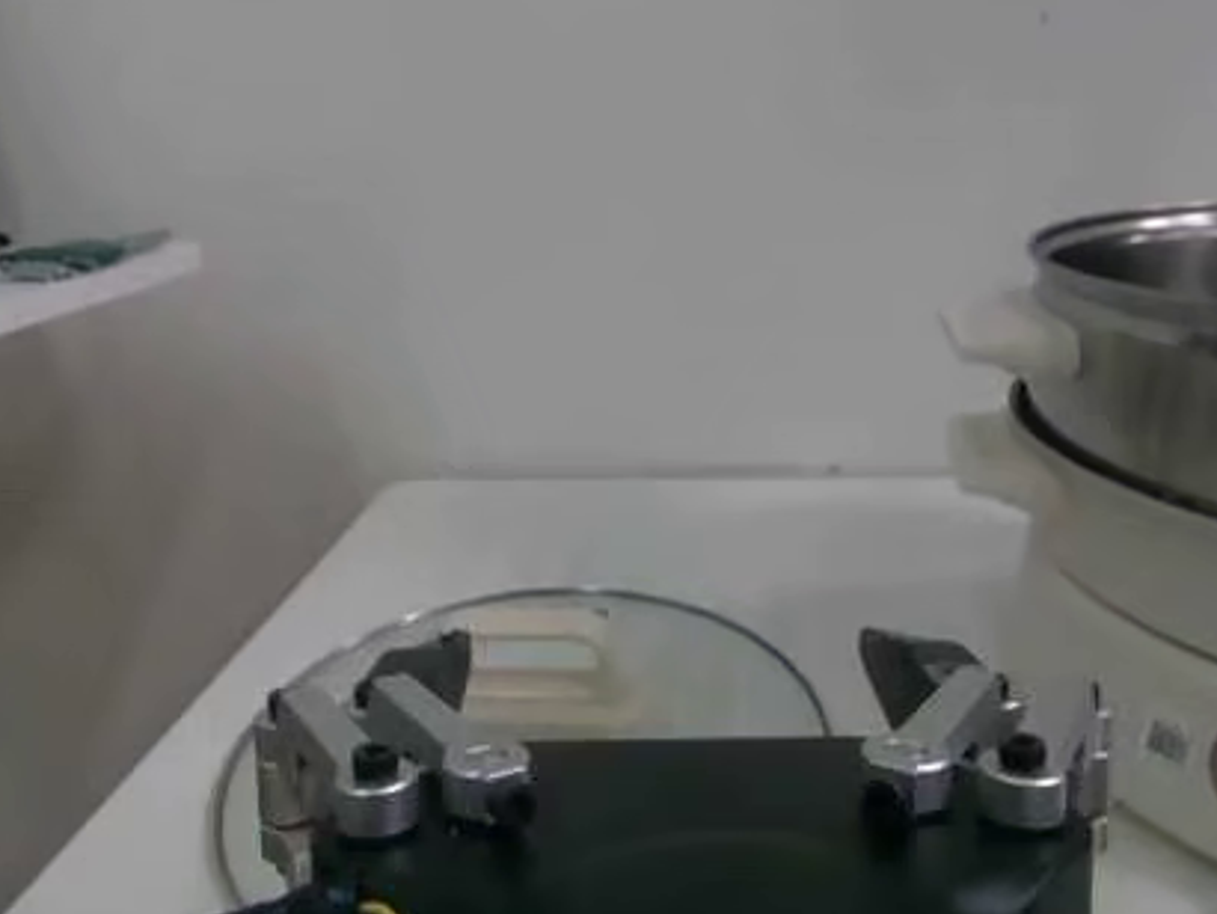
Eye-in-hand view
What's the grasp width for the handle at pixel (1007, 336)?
4.9 centimeters
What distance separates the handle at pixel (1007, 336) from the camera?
38.2 centimeters
